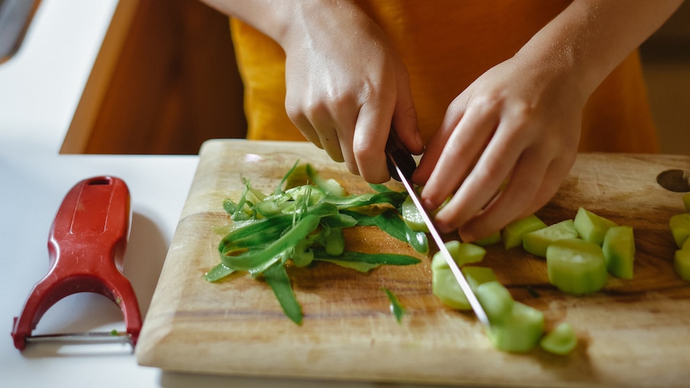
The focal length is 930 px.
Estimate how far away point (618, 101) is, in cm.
83.2
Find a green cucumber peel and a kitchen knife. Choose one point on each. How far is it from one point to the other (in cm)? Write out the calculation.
Green cucumber peel: pixel (284, 291), depth ≈ 62.1 cm
Kitchen knife: pixel (405, 175), depth ≈ 65.6 cm
Gap in the image plane ≈ 11.4 cm
Depth gap = 65.6 − 62.1 = 3.5 cm
Total distance = √(gap in the image plane² + depth gap²) = √(11.4² + 3.5²) = 11.9 cm
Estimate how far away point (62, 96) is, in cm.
83.0
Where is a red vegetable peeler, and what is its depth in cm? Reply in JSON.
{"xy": [85, 259], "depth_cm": 62.5}
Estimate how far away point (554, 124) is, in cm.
60.4
